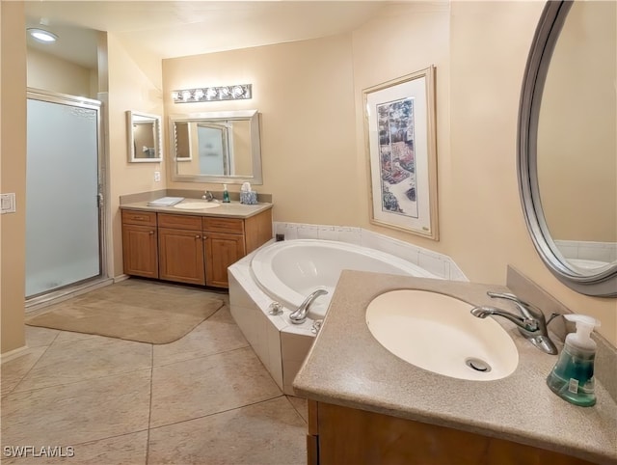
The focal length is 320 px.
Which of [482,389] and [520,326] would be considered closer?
[482,389]

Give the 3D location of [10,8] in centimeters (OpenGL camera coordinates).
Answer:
(-171, 129, -183)

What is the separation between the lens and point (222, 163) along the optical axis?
12.1 feet

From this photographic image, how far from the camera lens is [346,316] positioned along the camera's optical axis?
1.04m

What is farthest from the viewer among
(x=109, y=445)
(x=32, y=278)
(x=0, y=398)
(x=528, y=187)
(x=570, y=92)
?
(x=32, y=278)

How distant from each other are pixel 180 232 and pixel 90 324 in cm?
110

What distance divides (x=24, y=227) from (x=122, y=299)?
3.90ft

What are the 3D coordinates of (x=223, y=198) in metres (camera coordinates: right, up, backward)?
(-0.98, 0.39, -3.67)

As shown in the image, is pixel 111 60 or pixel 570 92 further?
pixel 111 60

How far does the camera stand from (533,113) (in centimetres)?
105

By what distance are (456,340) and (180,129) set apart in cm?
374

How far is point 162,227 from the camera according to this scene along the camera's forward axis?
3289mm

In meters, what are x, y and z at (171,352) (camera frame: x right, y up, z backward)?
(-0.93, -0.81, -2.17)

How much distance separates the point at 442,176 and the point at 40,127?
11.0 feet

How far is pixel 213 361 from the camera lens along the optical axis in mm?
2078

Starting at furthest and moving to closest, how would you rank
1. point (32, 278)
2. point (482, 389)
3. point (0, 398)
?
point (32, 278) → point (0, 398) → point (482, 389)

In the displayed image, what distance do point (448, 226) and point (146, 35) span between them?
3331 millimetres

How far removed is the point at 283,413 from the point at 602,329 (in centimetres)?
140

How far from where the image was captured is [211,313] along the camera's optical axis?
2764 mm

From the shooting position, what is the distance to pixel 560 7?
0.90 m

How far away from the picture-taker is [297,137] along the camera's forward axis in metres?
3.36

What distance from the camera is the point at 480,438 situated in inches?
25.0
